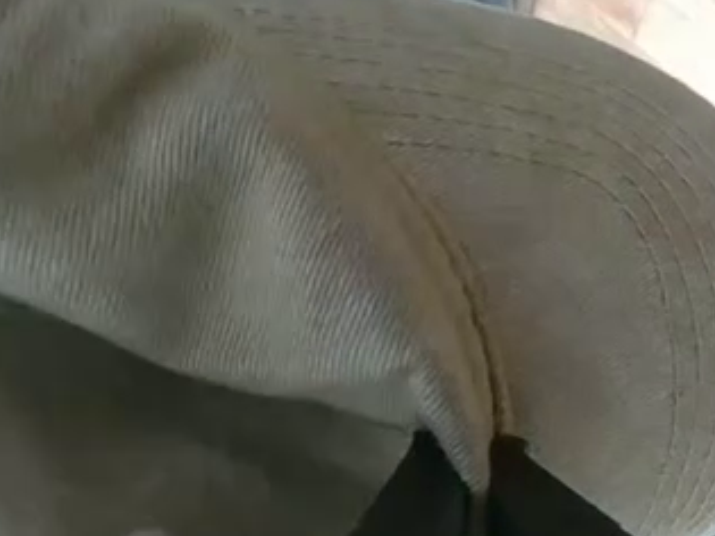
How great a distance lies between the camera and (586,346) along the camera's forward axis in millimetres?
110

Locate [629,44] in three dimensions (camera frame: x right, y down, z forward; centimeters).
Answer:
(13.7, -11.2, 37.3)

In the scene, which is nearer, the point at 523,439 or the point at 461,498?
the point at 461,498

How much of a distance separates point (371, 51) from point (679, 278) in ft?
0.20

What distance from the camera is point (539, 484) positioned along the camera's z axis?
8.4 centimetres

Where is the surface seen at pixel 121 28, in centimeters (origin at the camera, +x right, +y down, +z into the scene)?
(-3.3, -3.3, 10.6)

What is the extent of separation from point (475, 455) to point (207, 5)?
0.242 ft

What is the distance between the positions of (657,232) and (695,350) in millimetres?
20

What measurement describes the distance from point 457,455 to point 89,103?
6.9 cm

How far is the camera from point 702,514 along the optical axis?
12.5 cm

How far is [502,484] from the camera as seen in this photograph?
84mm

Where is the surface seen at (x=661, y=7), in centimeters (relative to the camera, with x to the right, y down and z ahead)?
(14.1, -12.0, 34.5)

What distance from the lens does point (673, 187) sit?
0.380 ft

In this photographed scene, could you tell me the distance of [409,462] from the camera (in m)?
0.09

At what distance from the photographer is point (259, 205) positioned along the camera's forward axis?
0.10 m

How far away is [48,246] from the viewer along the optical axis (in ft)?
0.34

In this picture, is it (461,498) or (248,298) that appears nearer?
(461,498)

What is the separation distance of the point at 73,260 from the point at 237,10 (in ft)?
0.14

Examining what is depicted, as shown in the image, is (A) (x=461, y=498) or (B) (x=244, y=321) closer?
(A) (x=461, y=498)

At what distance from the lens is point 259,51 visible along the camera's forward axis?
0.348ft

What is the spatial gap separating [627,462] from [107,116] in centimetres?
9.4
